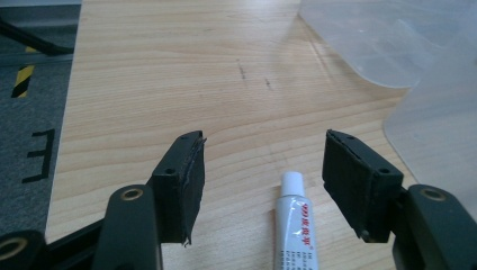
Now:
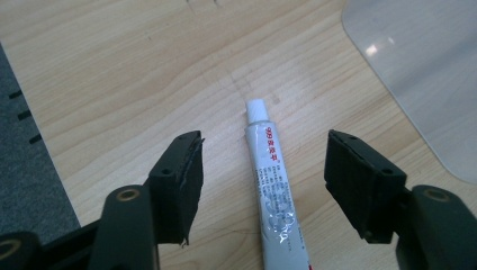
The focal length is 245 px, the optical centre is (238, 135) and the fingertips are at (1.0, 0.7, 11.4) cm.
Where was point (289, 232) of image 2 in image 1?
out of view
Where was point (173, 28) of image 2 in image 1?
[225, 94]
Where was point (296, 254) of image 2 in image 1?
out of view
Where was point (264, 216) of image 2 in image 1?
out of view
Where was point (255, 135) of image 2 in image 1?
[289, 209]
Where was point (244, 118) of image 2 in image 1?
[276, 191]
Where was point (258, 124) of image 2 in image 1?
[294, 197]
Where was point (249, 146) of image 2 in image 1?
[277, 221]
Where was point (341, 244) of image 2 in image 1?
out of view
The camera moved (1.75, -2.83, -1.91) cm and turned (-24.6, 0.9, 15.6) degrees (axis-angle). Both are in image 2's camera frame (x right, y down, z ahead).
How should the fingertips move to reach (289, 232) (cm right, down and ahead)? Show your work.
In image 1: out of view, so can't triangulate
Depth ≈ 15.1 cm
Right of the camera = (x − centre x) × depth / focal length = (289 − 238) × 15.1 / 245 = 3.1 cm
Down from the camera = (y − centre y) × depth / focal length = (232 − 135) × 15.1 / 245 = 6.0 cm
From the fingertips = (right, down, depth) − fingertips = (3.1, 6.0, 15.1) − (1.0, 0.7, 11.4) = (2.1, 5.3, 3.7) cm
Between the fingers? no
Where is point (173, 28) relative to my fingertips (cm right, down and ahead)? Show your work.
In image 1: (225, 94)
Lens distortion: small
With the camera's turn undone = (225, 94) rotated by (24.6, -0.9, -15.6) degrees = (190, -22)
Disparity in y = -22 − 28 = -50 px
Pixels from centre = -22 − 135 = -157 px
Depth = (focal length × move down − pixels from centre × move ahead) / disparity = (245 × (-2.83) − (-157) × (-1.91)) / (-50) = (-693.35 − 299.87) / (-50) = -993.22 / (-50) = 19.9 cm
Right of the camera = (x − centre x) × depth / focal length = (173 − 238) × 19.9 / 245 = -5.3 cm
Down from the camera = (y − centre y) × depth / focal length = (28 − 135) × 19.9 / 245 = -8.7 cm
From the fingertips = (right, down, depth) − fingertips = (-5.3, -8.7, 19.9) − (1.0, 0.7, 11.4) = (-6.3, -9.4, 8.5) cm
Between the fingers? no
